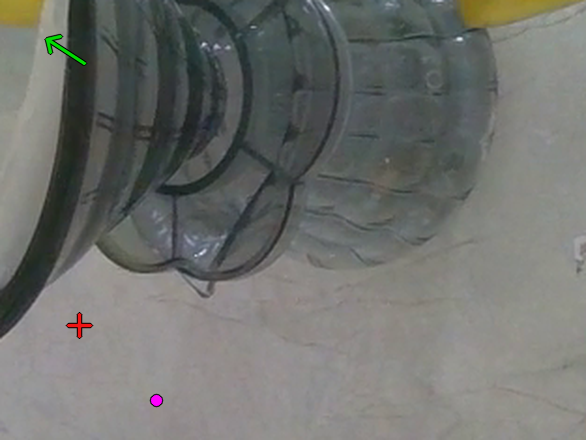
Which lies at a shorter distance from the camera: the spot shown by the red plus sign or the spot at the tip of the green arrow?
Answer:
the spot at the tip of the green arrow
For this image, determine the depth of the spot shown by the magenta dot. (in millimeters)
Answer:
340 millimetres
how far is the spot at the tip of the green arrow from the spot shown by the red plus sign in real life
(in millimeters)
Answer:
294 millimetres
